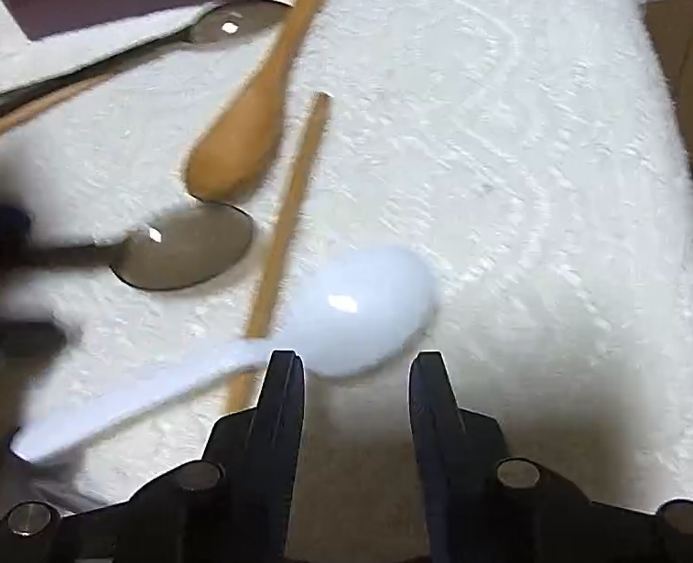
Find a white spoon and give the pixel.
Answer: (347, 308)
